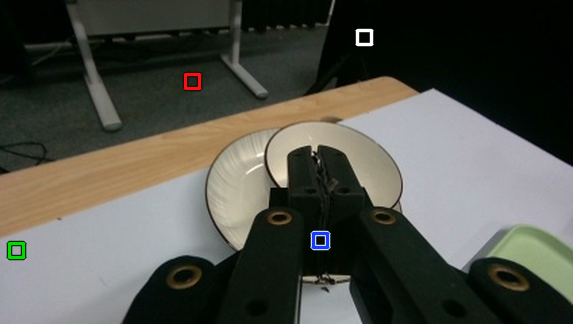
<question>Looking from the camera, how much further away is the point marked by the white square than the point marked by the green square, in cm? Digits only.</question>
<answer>107.8</answer>
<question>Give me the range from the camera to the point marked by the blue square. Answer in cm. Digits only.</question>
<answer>8.3</answer>
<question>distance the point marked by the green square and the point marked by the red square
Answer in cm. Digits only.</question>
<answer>154.4</answer>
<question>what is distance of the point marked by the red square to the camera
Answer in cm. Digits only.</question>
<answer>163.9</answer>
